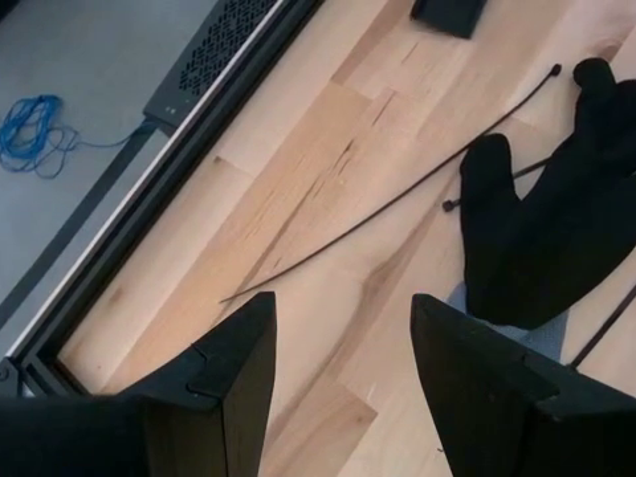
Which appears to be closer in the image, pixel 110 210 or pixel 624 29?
pixel 624 29

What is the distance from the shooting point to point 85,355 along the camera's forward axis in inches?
12.97

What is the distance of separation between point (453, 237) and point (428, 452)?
0.445ft

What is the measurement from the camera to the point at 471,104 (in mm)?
317

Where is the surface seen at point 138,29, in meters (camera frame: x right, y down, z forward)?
(-0.698, -0.811, 1.652)

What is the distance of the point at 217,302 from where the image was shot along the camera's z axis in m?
0.317

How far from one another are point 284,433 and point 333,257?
122 millimetres

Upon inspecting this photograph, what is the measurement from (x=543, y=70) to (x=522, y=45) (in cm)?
2.7

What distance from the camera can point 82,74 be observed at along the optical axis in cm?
165.5

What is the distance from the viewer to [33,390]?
0.308 m

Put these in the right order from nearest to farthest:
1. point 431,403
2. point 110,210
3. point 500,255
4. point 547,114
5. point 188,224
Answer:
point 431,403 → point 500,255 → point 547,114 → point 188,224 → point 110,210

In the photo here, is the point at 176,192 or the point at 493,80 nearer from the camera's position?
the point at 493,80

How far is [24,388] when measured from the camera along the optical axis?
0.310 m

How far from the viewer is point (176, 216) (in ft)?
1.142

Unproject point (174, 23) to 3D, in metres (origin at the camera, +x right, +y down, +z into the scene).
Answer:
(-0.546, -0.816, 1.616)

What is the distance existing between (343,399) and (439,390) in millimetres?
202

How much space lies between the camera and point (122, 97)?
1.567 meters

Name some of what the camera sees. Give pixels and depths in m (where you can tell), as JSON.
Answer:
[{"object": "black glove", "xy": [583, 199], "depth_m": 0.262}, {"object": "thin black zip tie", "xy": [380, 211]}]
